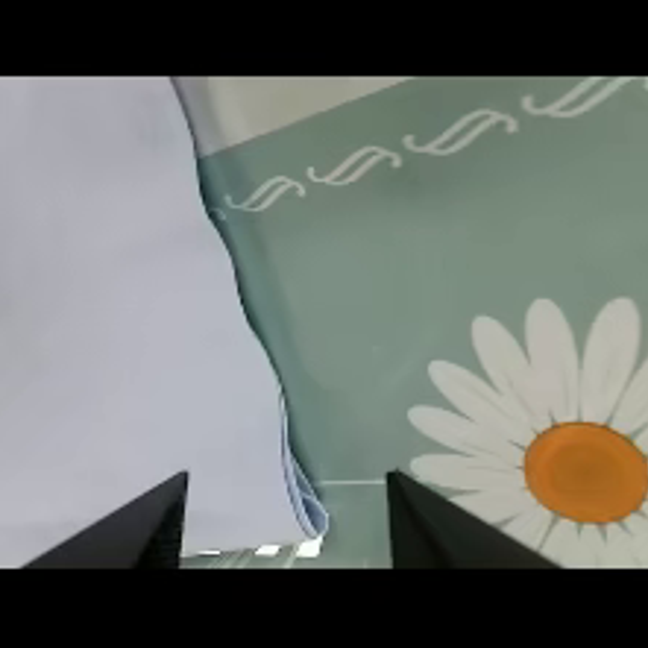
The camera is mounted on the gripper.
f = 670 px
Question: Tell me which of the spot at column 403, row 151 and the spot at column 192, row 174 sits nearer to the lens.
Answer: The spot at column 403, row 151.

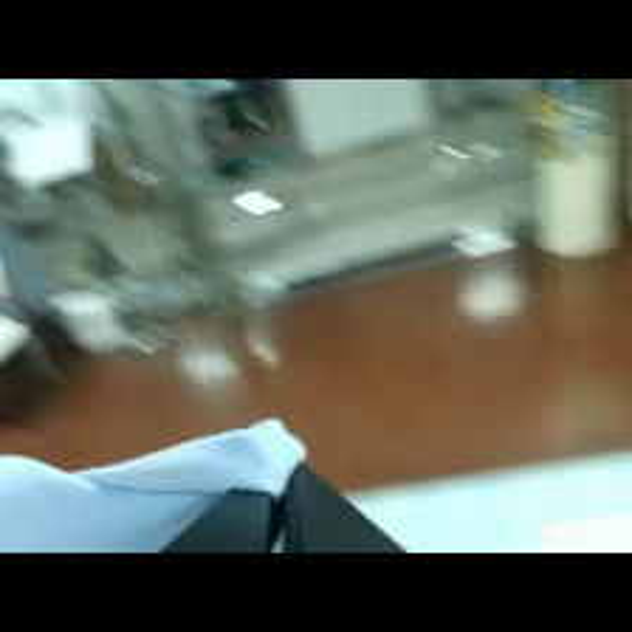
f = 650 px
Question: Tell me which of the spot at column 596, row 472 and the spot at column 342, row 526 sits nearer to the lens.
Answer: The spot at column 342, row 526.

